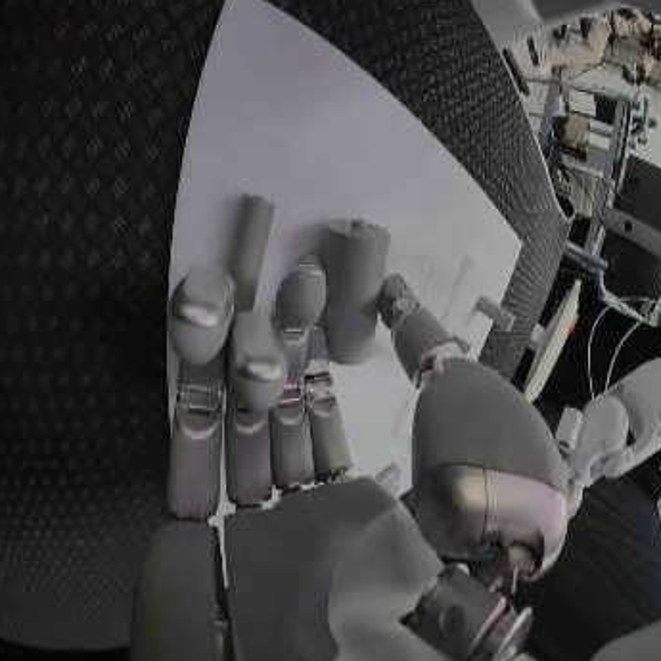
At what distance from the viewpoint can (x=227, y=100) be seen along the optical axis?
0.277 feet

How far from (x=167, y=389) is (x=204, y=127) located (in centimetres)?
10.7

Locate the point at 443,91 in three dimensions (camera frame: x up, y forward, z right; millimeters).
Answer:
(131, 134, 74)

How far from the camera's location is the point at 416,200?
15.6 cm

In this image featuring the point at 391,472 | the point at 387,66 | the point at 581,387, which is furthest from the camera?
the point at 581,387

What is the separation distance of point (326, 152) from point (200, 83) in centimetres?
6.4

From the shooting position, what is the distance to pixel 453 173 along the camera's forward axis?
0.538 feet

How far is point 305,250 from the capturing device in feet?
0.433

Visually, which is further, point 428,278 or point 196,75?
point 428,278

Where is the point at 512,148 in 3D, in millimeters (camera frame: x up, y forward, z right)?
(155, 199, 187)

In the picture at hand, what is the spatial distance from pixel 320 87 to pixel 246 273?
78 mm

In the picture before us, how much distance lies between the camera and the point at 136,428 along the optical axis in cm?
12.3

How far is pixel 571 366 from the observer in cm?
177.1

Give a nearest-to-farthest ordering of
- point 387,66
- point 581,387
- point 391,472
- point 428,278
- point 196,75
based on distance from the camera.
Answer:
point 196,75 → point 387,66 → point 428,278 → point 391,472 → point 581,387

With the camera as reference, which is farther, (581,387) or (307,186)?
(581,387)

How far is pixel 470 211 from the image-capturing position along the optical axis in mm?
192

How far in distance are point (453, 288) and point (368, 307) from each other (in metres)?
0.126

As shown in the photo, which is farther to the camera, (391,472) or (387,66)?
(391,472)

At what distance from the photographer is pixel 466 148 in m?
0.166

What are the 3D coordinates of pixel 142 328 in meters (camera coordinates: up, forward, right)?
(0.001, 0.108, -0.093)

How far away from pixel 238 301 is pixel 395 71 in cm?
13.2

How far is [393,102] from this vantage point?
12.0 cm

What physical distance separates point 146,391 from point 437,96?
0.753ft
